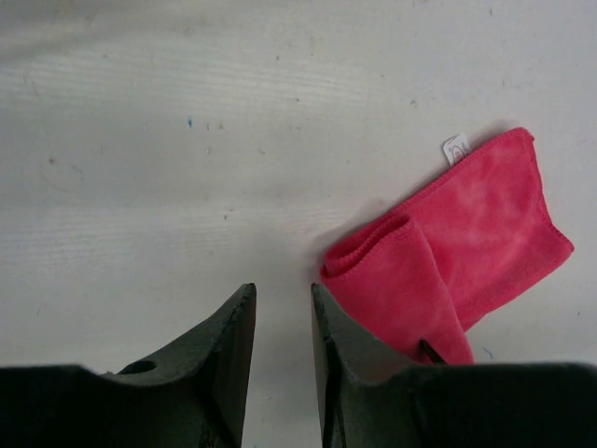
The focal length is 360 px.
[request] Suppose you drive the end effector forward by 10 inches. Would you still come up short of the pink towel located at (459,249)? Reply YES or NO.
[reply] NO
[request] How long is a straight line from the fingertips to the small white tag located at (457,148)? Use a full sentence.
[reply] The straight-line distance between the gripper tips and the small white tag located at (457,148) is 8.3 inches.
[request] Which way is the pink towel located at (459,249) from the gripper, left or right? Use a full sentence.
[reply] Aligning the TCP with the pink towel located at (459,249) requires a shift to the right.
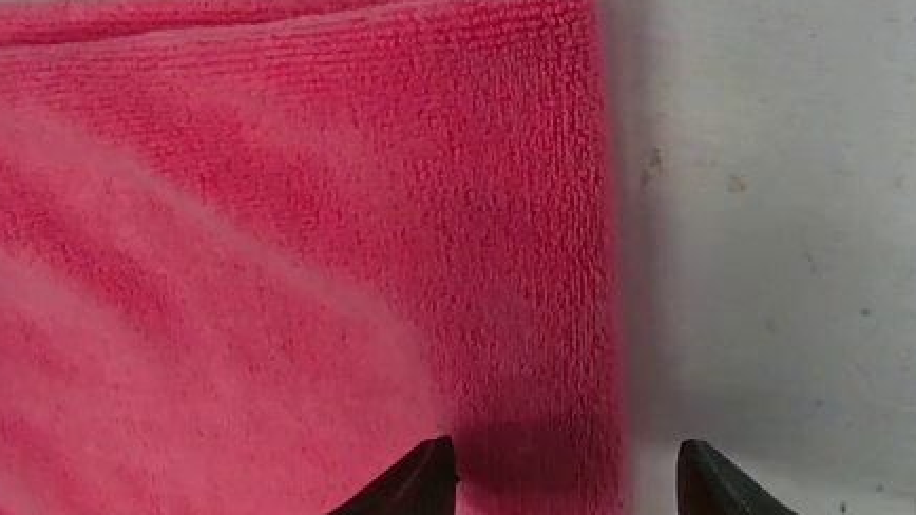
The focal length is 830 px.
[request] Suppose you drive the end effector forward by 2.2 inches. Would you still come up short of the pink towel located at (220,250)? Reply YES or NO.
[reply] NO
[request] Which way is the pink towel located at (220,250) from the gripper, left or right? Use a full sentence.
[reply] Aligning the TCP with the pink towel located at (220,250) requires a shift to the left.
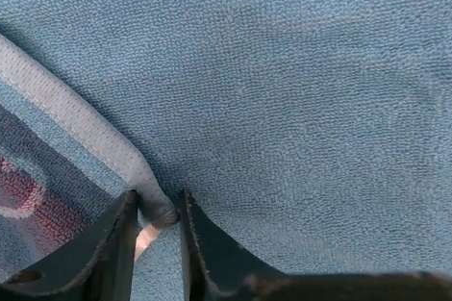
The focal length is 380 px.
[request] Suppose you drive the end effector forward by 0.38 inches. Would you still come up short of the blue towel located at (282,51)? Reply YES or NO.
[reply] YES
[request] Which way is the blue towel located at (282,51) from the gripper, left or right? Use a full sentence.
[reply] Aligning the TCP with the blue towel located at (282,51) requires a shift to the right.
